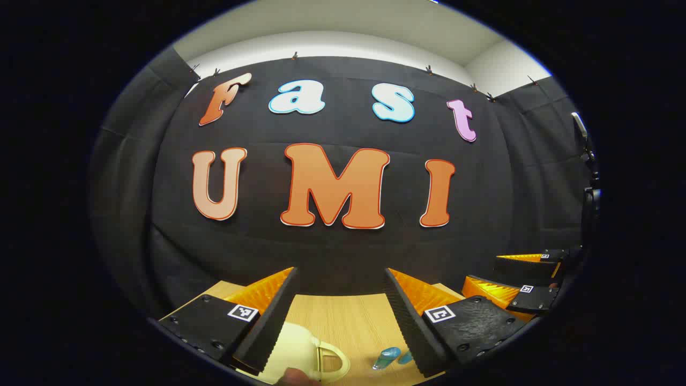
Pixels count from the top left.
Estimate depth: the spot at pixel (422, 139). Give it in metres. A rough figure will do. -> 0.66
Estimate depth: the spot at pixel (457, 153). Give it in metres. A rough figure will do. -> 0.68
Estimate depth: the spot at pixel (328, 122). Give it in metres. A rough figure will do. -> 0.62
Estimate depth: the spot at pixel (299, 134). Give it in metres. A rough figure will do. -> 0.61
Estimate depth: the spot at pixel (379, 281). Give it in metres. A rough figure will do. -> 0.65
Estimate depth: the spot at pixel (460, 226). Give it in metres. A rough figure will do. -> 0.68
